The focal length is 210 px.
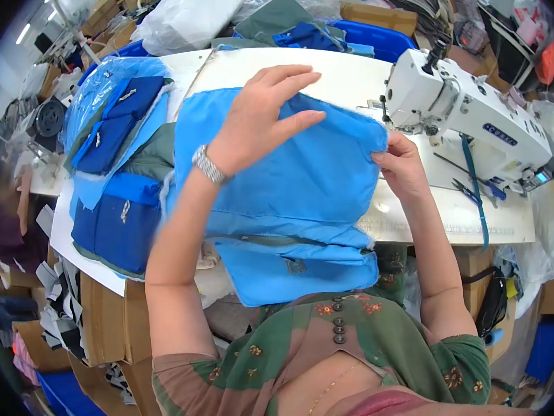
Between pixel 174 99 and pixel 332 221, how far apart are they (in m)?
0.472

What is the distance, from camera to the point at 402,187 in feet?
0.859

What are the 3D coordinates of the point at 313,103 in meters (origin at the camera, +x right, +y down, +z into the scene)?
(0.041, -0.120, 0.223)

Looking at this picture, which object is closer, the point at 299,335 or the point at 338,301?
the point at 299,335

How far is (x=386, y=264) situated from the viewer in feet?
1.643

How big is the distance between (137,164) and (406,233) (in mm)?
561

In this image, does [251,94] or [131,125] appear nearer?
[251,94]

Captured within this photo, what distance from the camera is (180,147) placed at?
0.297 meters

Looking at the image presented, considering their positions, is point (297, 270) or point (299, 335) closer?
point (299, 335)

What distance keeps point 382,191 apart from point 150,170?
0.464 meters

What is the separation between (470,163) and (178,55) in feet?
2.926

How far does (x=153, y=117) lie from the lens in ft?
1.320

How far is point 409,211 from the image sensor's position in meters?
0.281

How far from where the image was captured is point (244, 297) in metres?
0.480

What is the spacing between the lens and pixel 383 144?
0.222m

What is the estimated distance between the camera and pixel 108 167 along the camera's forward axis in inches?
13.07

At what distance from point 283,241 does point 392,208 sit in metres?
0.213

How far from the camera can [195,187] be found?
0.202 m

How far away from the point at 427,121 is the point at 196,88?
1.761ft

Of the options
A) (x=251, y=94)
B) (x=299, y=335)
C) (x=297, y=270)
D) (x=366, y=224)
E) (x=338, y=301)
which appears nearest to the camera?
(x=251, y=94)

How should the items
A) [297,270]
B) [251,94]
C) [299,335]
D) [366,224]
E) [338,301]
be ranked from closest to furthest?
[251,94] < [299,335] < [338,301] < [366,224] < [297,270]

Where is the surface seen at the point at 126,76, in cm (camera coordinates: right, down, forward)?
(-45.6, -38.6, 42.5)

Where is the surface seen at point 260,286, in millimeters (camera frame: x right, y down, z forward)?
(-39, 177, 463)
